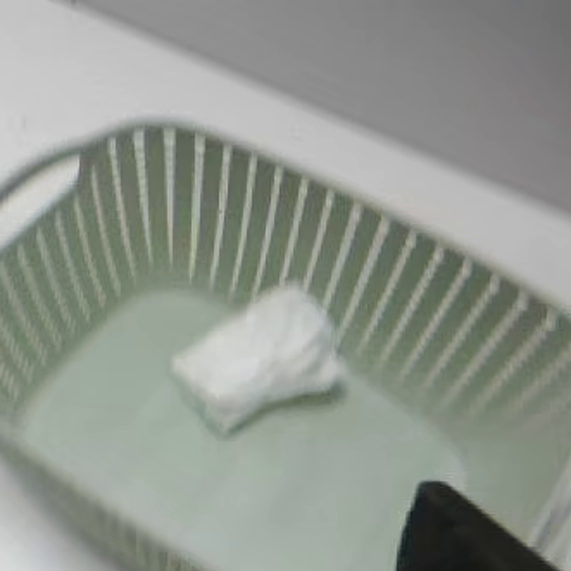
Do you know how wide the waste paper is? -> Just about 4.2 centimetres.
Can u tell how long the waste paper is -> Best guess, 6.3 centimetres.
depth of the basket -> 29.1 centimetres or so.
